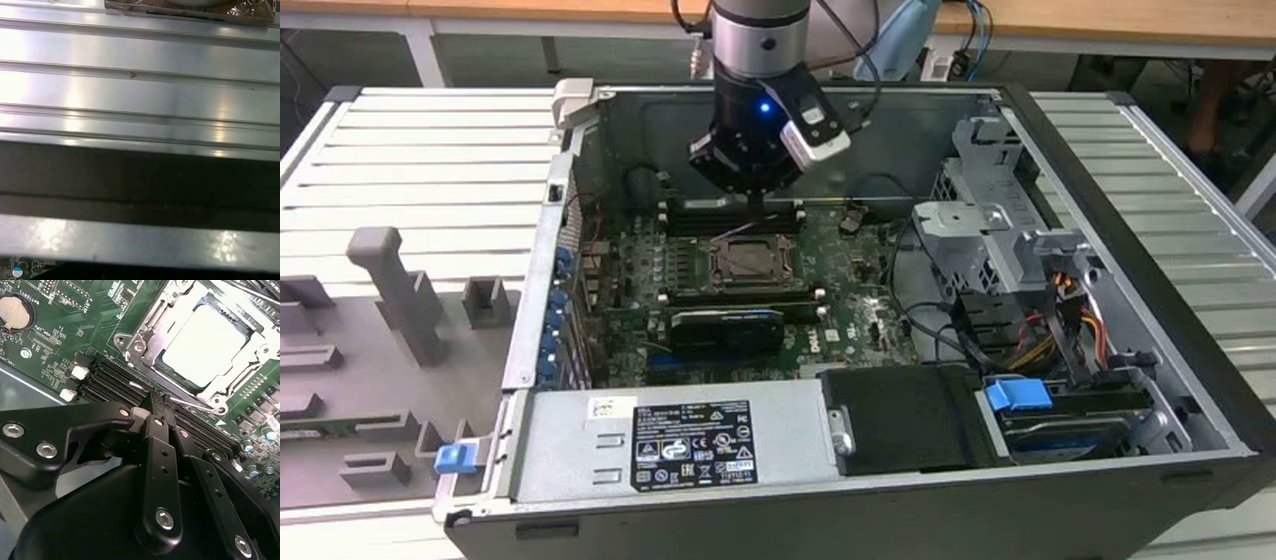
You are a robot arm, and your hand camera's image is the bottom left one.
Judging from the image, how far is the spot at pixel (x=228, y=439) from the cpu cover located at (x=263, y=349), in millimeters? Roughly 78 mm.
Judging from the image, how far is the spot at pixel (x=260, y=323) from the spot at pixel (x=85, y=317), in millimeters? Roughly 113 mm.
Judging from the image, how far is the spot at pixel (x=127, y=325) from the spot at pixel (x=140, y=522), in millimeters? Roughly 128 mm.
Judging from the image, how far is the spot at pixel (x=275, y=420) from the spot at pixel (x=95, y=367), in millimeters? Roughly 146 mm.
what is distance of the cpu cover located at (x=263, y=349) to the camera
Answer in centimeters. The cpu cover located at (x=263, y=349) sits about 15.0 cm away.
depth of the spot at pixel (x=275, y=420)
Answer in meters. The camera is 0.184 m from the spot at pixel (x=275, y=420).
